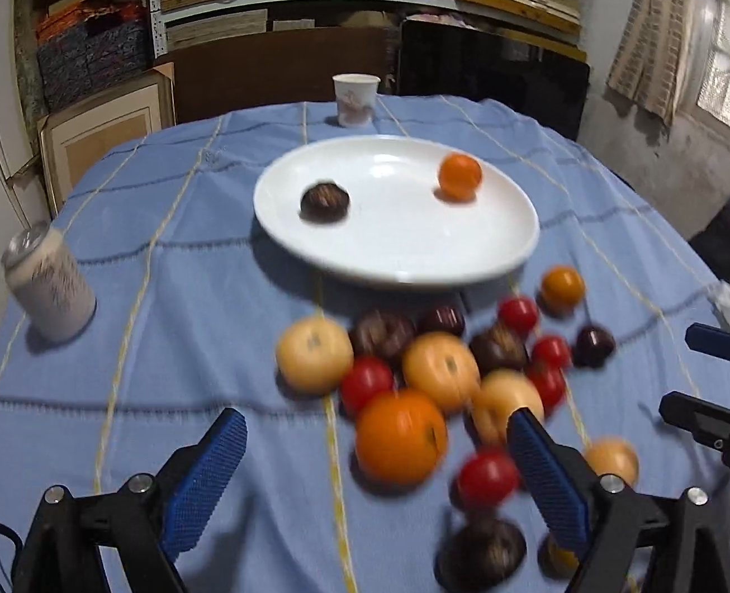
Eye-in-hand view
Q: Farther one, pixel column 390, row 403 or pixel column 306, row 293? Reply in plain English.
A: Pixel column 306, row 293, I'd say.
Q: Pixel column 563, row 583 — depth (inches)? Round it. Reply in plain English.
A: Around 4 inches.
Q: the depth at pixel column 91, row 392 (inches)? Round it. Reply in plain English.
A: Depth: 7 inches.
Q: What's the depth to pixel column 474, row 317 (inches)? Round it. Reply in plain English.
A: 9 inches, roughly.
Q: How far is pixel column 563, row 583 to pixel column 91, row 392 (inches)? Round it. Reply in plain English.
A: Roughly 13 inches.
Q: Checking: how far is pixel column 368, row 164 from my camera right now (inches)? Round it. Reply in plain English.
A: About 15 inches from the camera.
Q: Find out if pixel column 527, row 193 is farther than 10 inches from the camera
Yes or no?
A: Yes
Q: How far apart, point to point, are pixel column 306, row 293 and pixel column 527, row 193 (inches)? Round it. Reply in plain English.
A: Around 12 inches.
